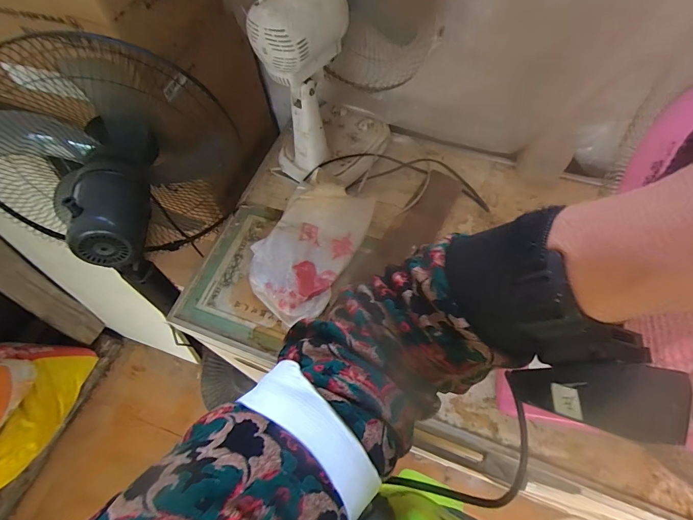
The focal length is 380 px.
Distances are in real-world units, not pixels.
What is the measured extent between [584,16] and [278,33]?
0.440 m

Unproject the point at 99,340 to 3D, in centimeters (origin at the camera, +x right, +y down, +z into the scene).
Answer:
(-88.4, 28.9, 135.6)

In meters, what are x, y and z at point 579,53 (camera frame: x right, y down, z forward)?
(0.354, -0.313, 0.576)

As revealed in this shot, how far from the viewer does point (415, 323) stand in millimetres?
211

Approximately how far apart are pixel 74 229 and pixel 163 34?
330 millimetres

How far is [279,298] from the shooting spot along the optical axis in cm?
61.2

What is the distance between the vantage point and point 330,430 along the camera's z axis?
0.189 m

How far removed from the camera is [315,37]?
536 mm

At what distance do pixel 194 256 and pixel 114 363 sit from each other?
85.5cm

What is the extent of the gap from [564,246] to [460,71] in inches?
24.37

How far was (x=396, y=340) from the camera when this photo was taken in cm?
21.7

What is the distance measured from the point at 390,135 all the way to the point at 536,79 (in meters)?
0.289

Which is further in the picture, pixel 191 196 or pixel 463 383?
pixel 191 196

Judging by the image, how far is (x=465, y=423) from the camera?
1.846 ft

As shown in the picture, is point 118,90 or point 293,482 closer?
point 293,482

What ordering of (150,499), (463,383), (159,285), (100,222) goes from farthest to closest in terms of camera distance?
(159,285)
(100,222)
(463,383)
(150,499)

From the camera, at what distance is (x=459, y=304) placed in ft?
0.641

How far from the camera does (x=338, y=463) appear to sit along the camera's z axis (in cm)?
18.5

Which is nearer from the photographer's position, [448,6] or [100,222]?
[100,222]

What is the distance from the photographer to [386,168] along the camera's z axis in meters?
0.798

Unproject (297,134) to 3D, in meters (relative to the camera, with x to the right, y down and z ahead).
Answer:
(-0.090, -0.230, 0.697)

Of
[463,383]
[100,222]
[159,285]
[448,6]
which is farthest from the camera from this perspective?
[159,285]

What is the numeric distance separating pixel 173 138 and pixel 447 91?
506 millimetres
